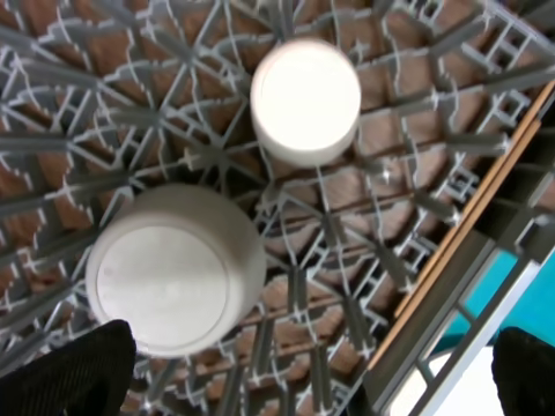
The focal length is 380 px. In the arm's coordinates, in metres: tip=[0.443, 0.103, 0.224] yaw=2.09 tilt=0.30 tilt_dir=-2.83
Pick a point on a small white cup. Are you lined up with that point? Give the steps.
Small white cup: pixel (177, 265)
Going straight down, the gripper lands at: (297, 207)
Gap right in the picture ≈ -0.074 m
Gap up in the picture ≈ -0.022 m
Picture right, in the arm's axes = (cos(yaw), sin(yaw)) = (cos(2.09), sin(2.09)) = (-0.496, 0.868)
Picture up, in the arm's axes = (-sin(yaw), cos(yaw)) = (-0.868, -0.496)
Move = gap right * picture right + gap up * picture up = -0.074 * (-0.496, 0.868) + (-0.022) * (-0.868, -0.496) = (0.056, -0.053) m
New position = tip + move = (0.443, 0.103) + (0.056, -0.053) = (0.499, 0.050) m
Length of the move = sqrt(0.056^2 + (-0.053)^2) = 0.077 m
Lined up (within 0.02 m)? 0.077 >= 0.02, so no
